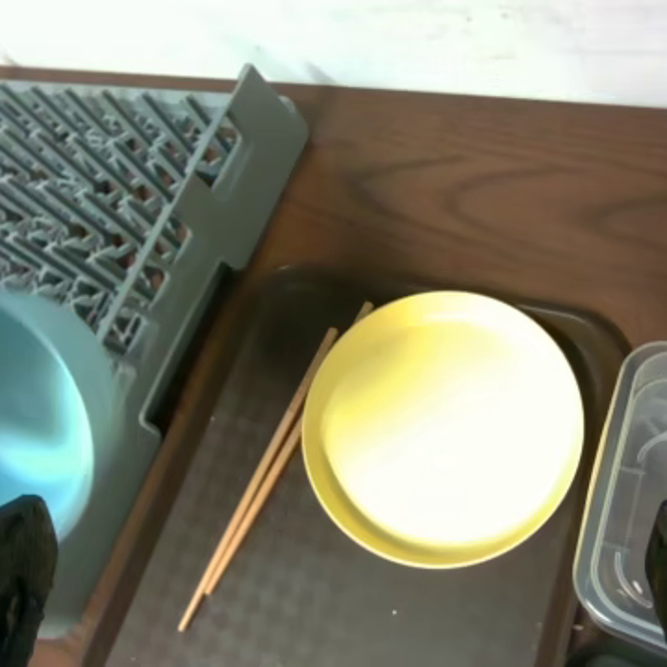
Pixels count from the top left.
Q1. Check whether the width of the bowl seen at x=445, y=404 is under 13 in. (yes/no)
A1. yes

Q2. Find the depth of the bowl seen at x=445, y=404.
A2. 16.3 in

